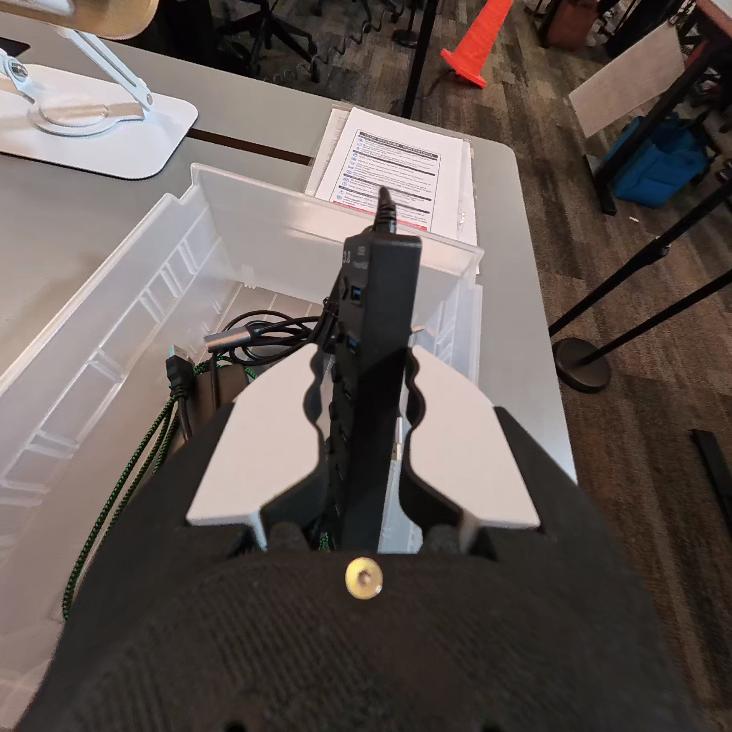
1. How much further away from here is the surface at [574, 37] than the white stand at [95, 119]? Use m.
2.512
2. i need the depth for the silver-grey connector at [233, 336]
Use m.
0.223
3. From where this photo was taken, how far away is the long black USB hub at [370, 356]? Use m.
0.128
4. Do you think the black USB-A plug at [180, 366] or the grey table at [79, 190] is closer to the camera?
black USB-A plug
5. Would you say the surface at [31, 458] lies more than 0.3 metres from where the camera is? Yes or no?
no
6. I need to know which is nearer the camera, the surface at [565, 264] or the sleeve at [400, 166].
sleeve at [400, 166]
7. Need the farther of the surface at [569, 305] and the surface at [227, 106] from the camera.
surface at [569, 305]
